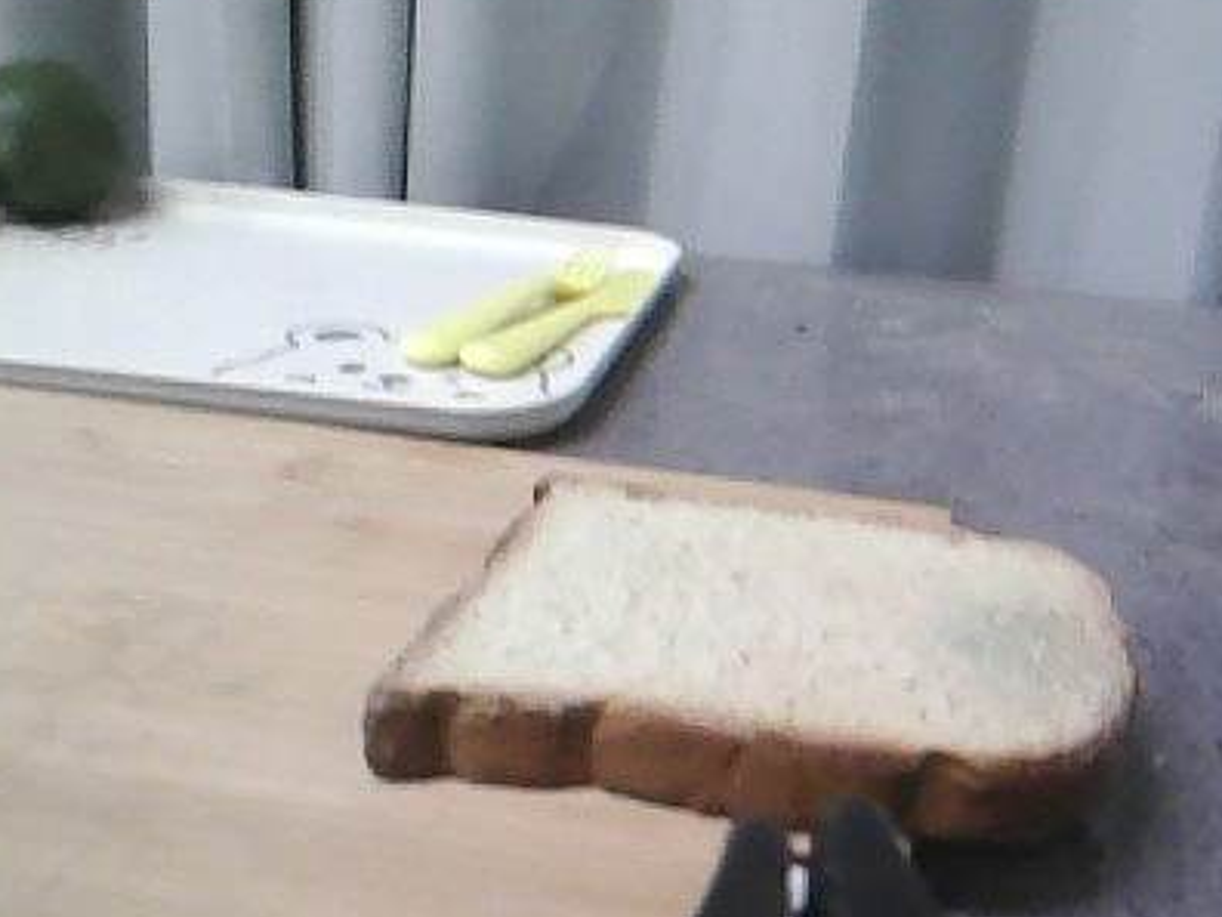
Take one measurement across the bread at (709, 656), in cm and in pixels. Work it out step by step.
Real size ≈ 13.6 cm
Opposite edges: (429, 622), (1130, 707)
Size in pixels = √((1130 − 429)² + (707 − 622)²) = 706 px
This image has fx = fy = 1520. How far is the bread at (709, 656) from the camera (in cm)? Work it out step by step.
Depth = focal length × real size / size in pixels = 1520 × 13.6 / 706 = 29.3 cm
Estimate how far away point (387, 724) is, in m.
0.27
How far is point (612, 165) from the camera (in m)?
0.77
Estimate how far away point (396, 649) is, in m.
0.32
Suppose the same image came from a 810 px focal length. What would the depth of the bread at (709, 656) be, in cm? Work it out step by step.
Depth = focal length × real size / size in pixels = 810 × 13.6 / 706 = 15.6 cm
